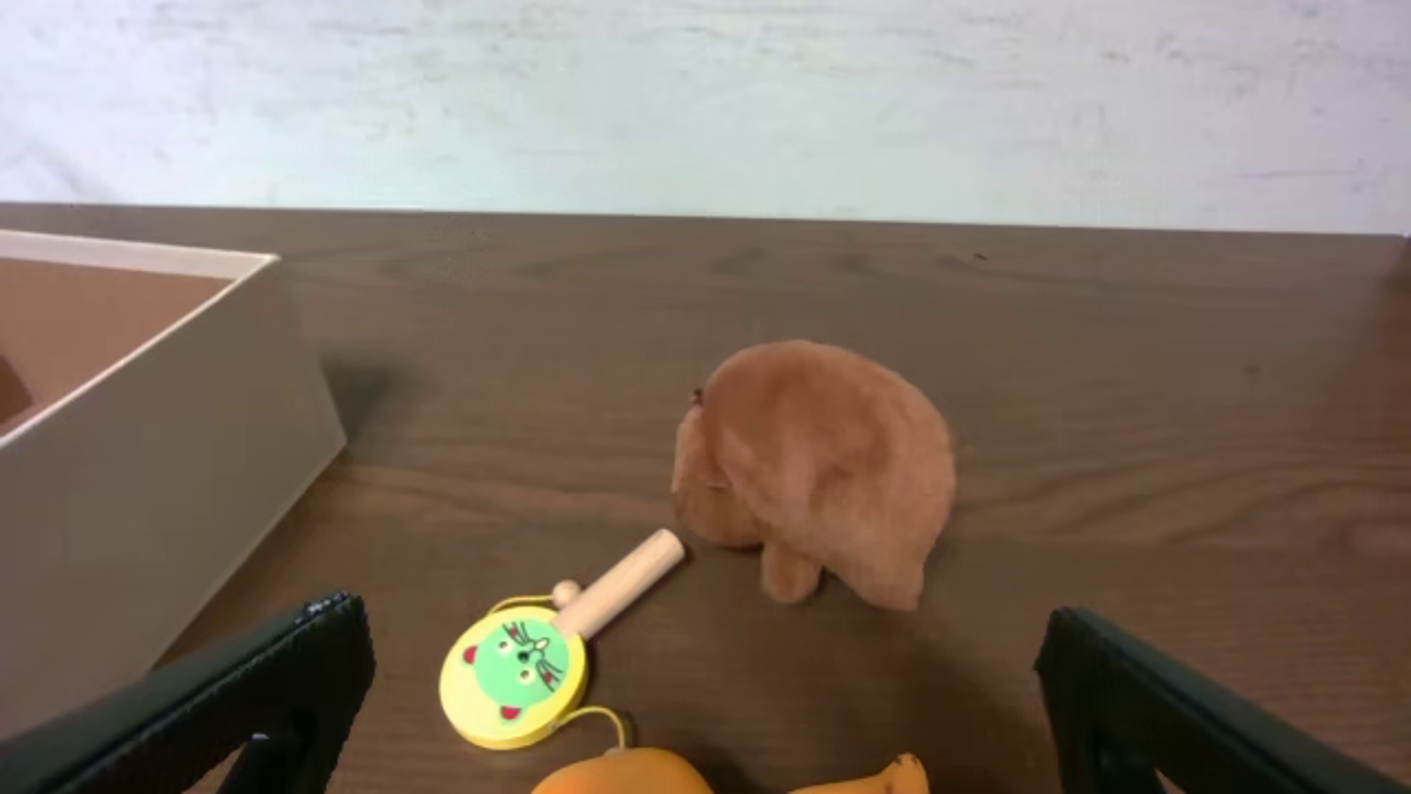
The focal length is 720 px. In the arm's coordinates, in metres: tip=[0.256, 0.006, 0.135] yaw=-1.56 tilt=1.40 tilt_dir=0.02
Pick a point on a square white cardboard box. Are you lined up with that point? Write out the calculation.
Square white cardboard box: pixel (173, 431)
Spot straight below the gripper: below the image
Error right in the image ≈ -0.190 m
Error up in the image ≈ 0.140 m
Image right, in the arm's axes = (cos(yaw), sin(yaw)) = (cos(-1.56), sin(-1.56)) = (0.011, -1.000)
Image up, in the arm's axes = (-sin(yaw), cos(yaw)) = (1.000, 0.011)
Move = error right × image right + error up × image up = -0.190 × (0.011, -1.000) + 0.140 × (1.000, 0.011) = (0.138, 0.192) m
New position = tip + move = (0.256, 0.006) + (0.138, 0.192) = (0.394, 0.198) m
Length of the move = √(0.138² + 0.192²) = 0.236 m
Lined up (within 0.02 m)? 0.236 ≥ 0.02, so no
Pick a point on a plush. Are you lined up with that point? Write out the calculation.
Plush: pixel (816, 464)
Spot straight below the gripper: below the image
Error right in the image ≈ 0.036 m
Error up in the image ≈ 0.131 m
Image right, in the arm's axes = (cos(yaw), sin(yaw)) = (cos(-1.56), sin(-1.56)) = (0.011, -1.000)
Image up, in the arm's axes = (-sin(yaw), cos(yaw)) = (1.000, 0.011)
Move = error right × image right + error up × image up = 0.036 × (0.011, -1.000) + 0.131 × (1.000, 0.011) = (0.131, -0.035) m
New position = tip + move = (0.256, 0.006) + (0.131, -0.035) = (0.387, -0.029) m
Length of the move = √(0.131² + (-0.035)²) = 0.136 m
Lined up (within 0.02 m)? 0.136 ≥ 0.02, so no
